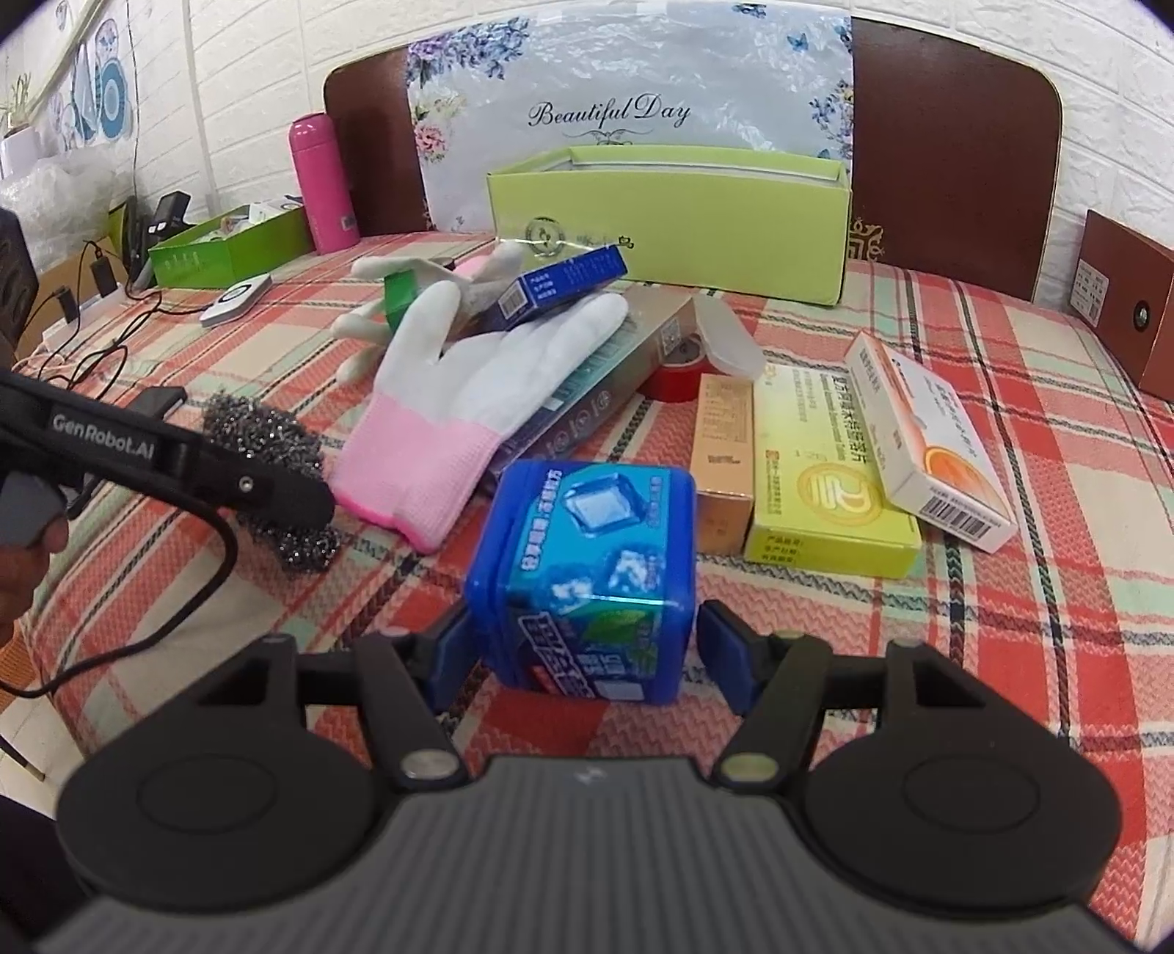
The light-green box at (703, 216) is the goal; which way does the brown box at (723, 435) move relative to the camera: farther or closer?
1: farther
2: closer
1
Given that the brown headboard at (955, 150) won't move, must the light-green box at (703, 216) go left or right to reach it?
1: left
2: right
2
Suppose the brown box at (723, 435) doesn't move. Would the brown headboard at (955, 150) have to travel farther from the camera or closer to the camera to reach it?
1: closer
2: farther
1
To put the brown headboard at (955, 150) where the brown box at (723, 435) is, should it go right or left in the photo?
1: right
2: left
2
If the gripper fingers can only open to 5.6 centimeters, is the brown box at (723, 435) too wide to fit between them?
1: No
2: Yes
1
